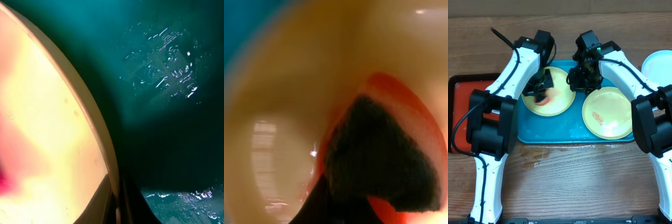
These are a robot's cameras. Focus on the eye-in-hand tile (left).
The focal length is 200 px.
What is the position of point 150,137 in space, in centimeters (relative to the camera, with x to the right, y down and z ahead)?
(1.6, 1.1, 8.4)

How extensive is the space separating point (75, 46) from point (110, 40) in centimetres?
1.7

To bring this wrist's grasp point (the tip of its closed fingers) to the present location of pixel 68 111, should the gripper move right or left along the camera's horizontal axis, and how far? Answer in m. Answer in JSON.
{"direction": "left", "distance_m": 0.023}

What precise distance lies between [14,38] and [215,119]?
95mm

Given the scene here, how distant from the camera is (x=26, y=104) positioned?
0.348ft

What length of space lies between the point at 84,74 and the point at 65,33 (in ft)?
0.062

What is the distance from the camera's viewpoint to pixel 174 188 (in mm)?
88

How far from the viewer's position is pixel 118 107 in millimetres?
86

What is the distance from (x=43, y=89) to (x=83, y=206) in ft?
0.215

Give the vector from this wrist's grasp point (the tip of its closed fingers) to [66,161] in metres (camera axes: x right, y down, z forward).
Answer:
(-0.026, -0.009, 0.011)

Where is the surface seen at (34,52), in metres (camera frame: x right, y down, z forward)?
(-0.036, -0.027, 0.094)

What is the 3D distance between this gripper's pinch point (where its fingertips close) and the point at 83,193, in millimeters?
23

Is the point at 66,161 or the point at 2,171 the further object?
the point at 2,171

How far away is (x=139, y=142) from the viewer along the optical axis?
0.087m

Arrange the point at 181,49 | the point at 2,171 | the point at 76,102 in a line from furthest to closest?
the point at 2,171 > the point at 76,102 > the point at 181,49

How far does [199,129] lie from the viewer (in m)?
0.075

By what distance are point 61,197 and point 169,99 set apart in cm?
8.4

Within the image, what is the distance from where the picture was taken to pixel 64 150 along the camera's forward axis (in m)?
0.104

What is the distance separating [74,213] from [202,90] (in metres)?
0.094

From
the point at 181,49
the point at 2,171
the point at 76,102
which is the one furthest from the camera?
the point at 2,171

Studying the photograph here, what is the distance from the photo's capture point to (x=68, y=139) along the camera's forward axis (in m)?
0.101

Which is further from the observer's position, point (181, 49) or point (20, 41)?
point (20, 41)

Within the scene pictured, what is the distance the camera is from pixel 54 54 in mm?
86

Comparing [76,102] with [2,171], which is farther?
[2,171]

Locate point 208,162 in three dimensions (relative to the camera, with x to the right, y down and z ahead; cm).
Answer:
(3.8, 2.0, 7.8)

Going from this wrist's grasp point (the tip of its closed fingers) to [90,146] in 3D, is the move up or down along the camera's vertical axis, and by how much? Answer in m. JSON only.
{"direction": "up", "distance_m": 0.019}

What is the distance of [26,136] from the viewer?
0.374 feet
